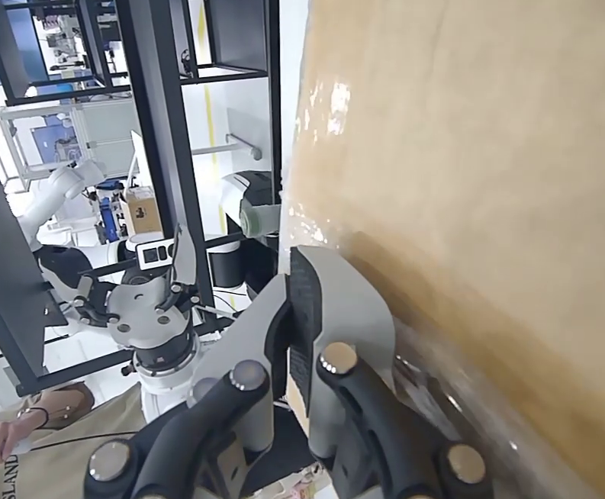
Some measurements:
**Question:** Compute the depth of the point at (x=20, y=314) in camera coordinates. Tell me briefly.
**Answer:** Relative to the camera, the point at (x=20, y=314) sits at a depth of 0.616 m.

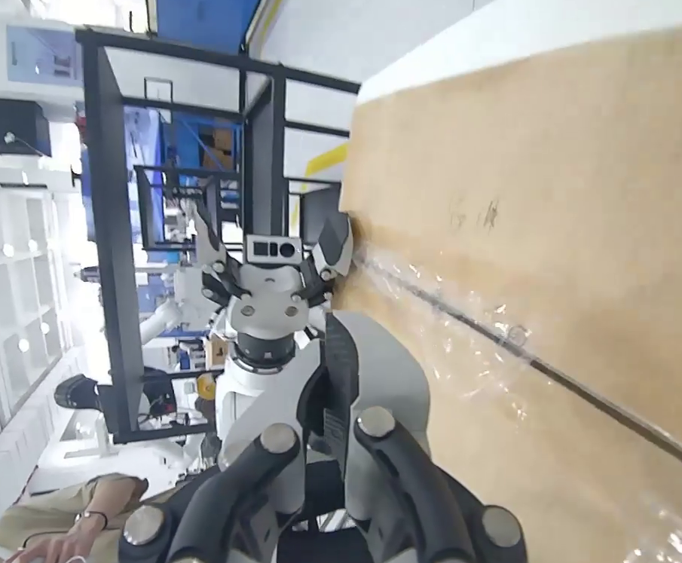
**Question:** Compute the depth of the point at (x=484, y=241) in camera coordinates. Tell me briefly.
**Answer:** Relative to the camera, the point at (x=484, y=241) sits at a depth of 0.184 m.

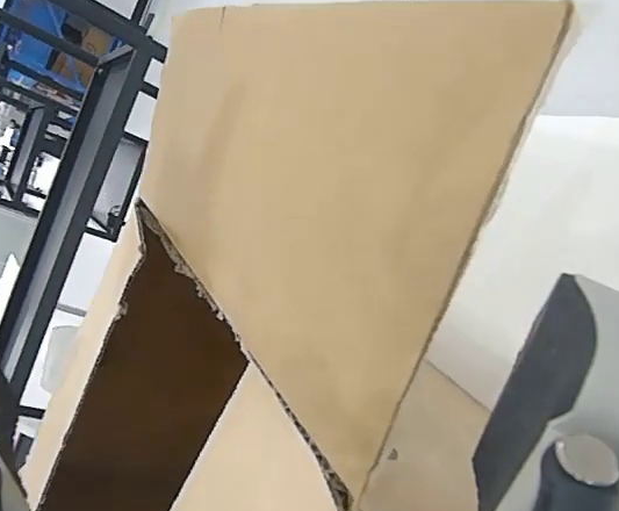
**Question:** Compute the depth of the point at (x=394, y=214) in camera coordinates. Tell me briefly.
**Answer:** Relative to the camera, the point at (x=394, y=214) sits at a depth of 0.123 m.

